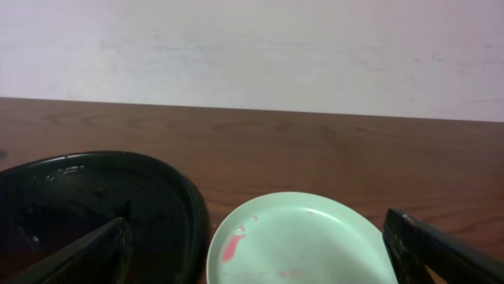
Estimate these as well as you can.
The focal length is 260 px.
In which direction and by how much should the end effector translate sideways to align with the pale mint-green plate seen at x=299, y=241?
5.6 cm to the right or so.
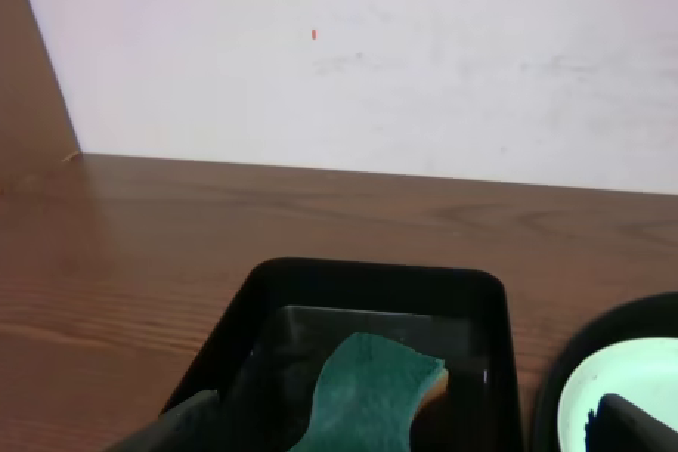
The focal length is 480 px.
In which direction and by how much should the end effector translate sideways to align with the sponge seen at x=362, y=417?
2.5 cm to the left or so.
